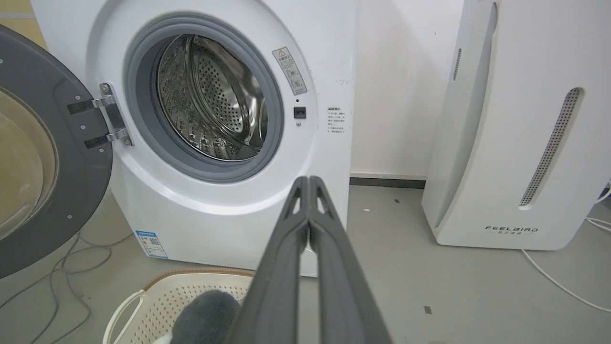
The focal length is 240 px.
**Question:** The spot at pixel (417, 97) — depth?
Options: 39.9 centimetres | 84.7 centimetres
**Answer:** 84.7 centimetres

**Question:** What is the true 3D distance from the spot at pixel (131, 196) to the spot at pixel (258, 222)?
Options: 69.4 centimetres | 33.9 centimetres | 16.6 centimetres | 8.1 centimetres
**Answer:** 33.9 centimetres

**Question:** Does the spot at pixel (100, 102) appear deeper in the image than the spot at pixel (359, 186)?
Options: No | Yes
**Answer:** No

**Question:** The spot at pixel (131, 196) and the spot at pixel (341, 199): which of them is farther from the lens?
Options: the spot at pixel (131, 196) | the spot at pixel (341, 199)
**Answer:** the spot at pixel (131, 196)

**Question:** Checking: how far is the spot at pixel (332, 100) from my camera right now?
Options: 39.6 centimetres | 64.4 centimetres
**Answer:** 39.6 centimetres

